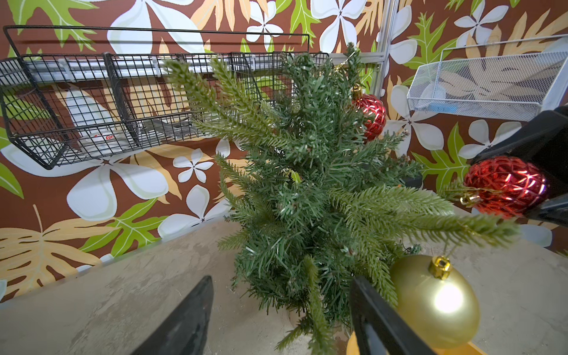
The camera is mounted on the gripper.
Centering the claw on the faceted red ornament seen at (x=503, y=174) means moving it 19.4 cm right and 1.1 cm up.
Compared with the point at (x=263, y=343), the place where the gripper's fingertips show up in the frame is higher.
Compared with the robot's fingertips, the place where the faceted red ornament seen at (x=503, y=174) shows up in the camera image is higher.
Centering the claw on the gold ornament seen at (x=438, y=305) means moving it 10.1 cm right and 4.0 cm down.
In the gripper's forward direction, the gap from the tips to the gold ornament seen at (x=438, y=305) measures 1.7 cm.
